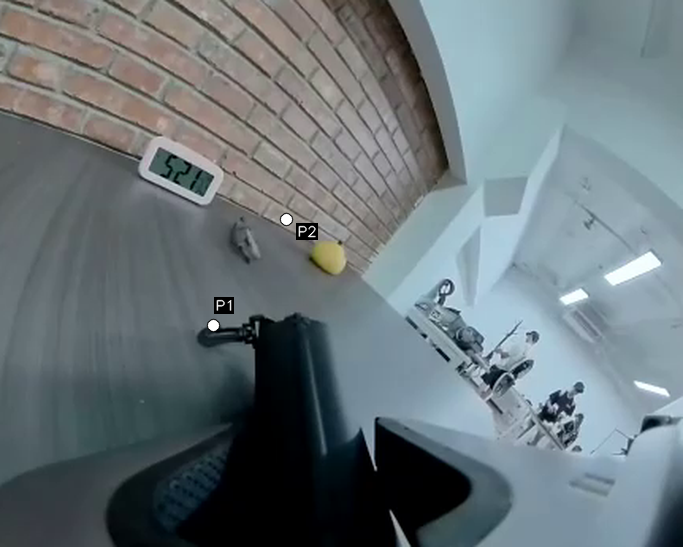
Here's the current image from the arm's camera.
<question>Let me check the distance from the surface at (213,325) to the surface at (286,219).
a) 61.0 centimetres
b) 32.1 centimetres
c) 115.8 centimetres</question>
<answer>a)</answer>
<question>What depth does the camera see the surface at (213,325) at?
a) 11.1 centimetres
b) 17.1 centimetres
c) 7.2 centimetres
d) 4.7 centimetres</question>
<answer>b)</answer>
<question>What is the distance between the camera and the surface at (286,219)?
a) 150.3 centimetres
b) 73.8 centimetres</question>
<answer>b)</answer>
